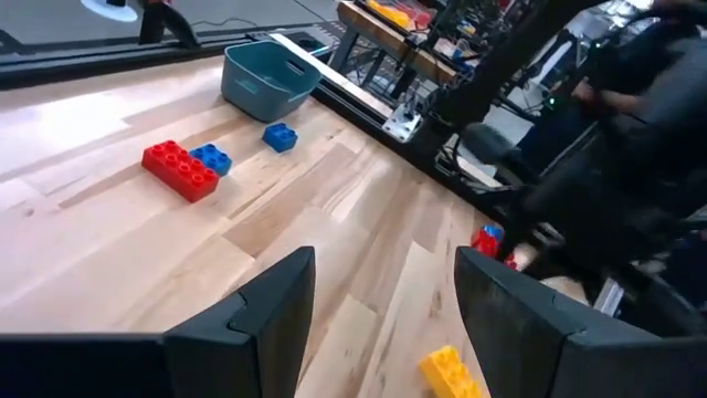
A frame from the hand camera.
The answer for where the red block at pixel [170, 164] is vertically in the image relative to the yellow brick at pixel [445, 370] is up.
In the image, the sideways direction toward the yellow brick at pixel [445, 370] for the gripper is right.
Side of the red block at pixel [170, 164] the gripper is on (as seen in the image): right
Taking the blue block at pixel [214, 159] as reference, the yellow brick at pixel [445, 370] appears on the right side in the photo.
In image terms, the vertical direction the blue block at pixel [214, 159] must move to reach the yellow brick at pixel [445, 370] is down.
